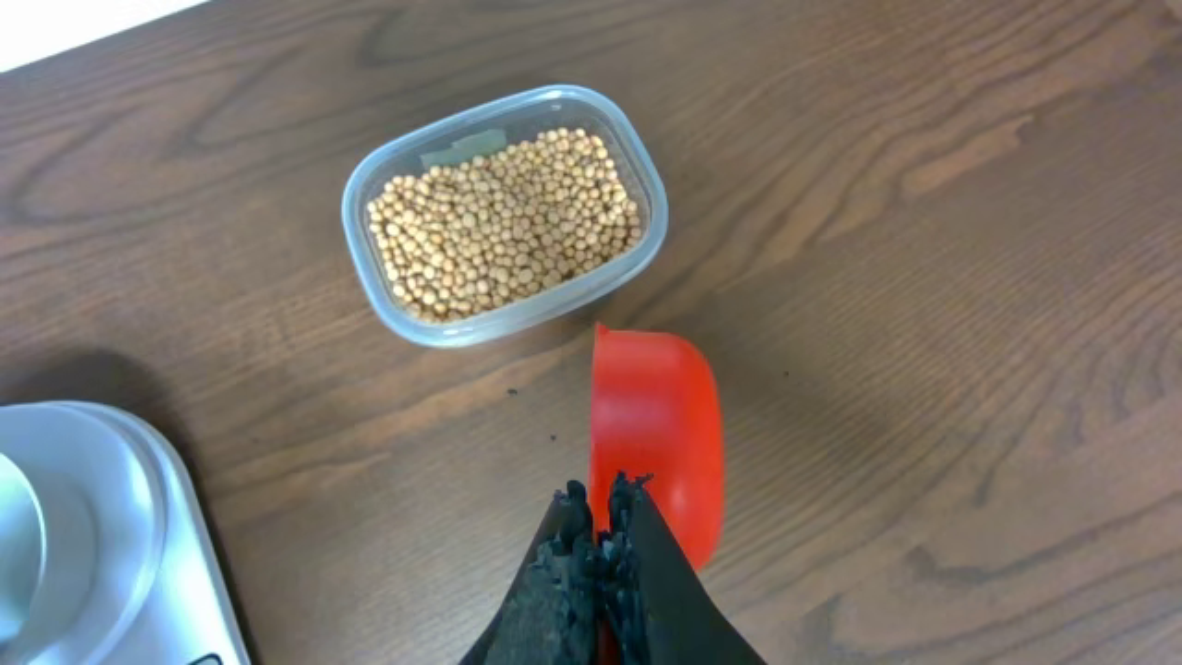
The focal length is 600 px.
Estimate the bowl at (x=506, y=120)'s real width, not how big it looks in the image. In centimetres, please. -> 15.9
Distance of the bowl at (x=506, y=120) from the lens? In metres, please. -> 0.327
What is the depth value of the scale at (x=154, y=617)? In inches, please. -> 11.5
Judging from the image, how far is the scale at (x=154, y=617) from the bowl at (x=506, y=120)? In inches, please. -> 12.1
